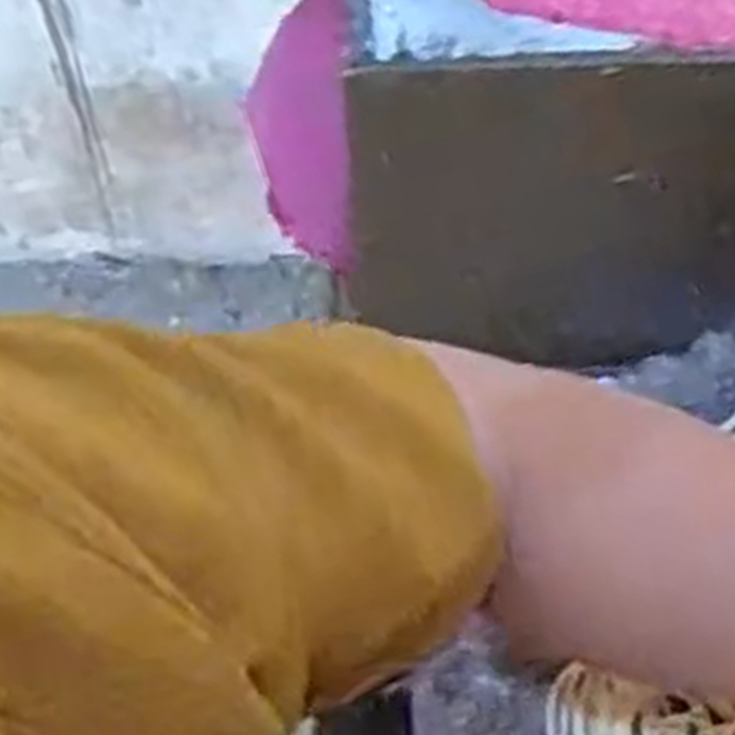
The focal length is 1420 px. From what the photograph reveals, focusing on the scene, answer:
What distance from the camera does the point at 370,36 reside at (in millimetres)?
606

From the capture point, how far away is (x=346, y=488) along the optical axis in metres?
0.34

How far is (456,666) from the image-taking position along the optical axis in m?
0.48

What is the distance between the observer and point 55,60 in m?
1.52

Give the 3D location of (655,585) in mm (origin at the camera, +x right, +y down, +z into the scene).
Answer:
(74, 55, 369)

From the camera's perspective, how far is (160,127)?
157.5cm

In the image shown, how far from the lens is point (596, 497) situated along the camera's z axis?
0.36 metres

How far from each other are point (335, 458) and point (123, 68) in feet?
4.12

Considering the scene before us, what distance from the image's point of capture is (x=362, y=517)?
1.133 feet

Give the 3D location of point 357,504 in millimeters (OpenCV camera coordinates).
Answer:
(-2, 31, 345)

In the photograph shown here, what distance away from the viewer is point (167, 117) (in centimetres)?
156.8

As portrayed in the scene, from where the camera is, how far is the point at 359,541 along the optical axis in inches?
13.59

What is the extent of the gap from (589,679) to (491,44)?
0.908 ft

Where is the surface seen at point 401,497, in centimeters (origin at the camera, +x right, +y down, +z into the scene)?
(0.9, 3.0, 35.0)
